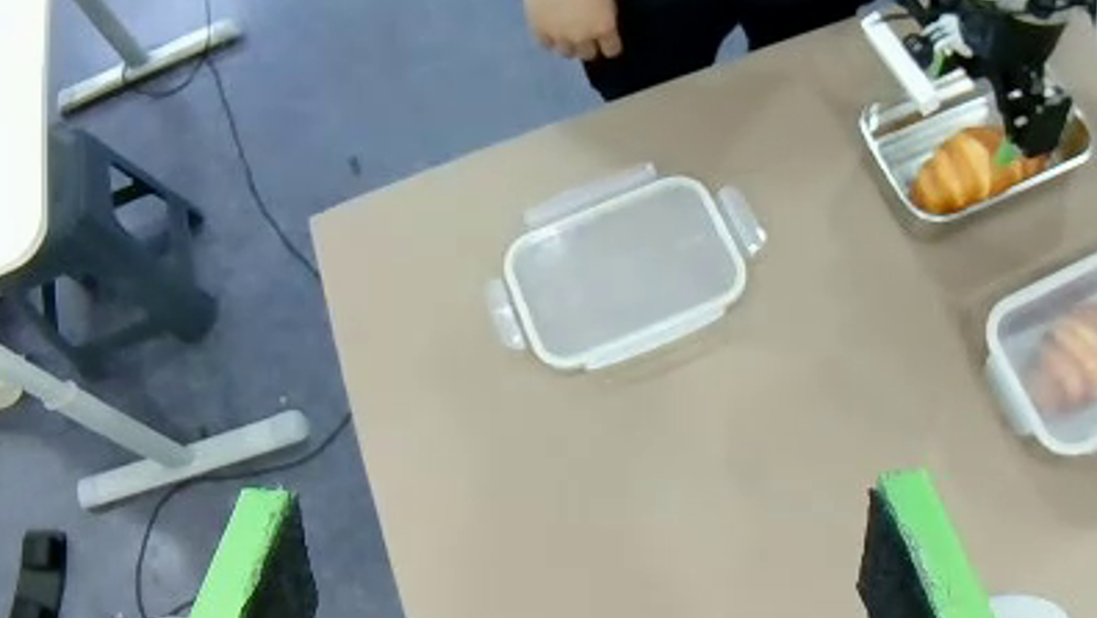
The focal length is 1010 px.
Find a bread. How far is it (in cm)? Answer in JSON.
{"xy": [962, 173], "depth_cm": 78.6}
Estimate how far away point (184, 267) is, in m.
1.934
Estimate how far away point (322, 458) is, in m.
1.726
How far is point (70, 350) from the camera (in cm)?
181.2
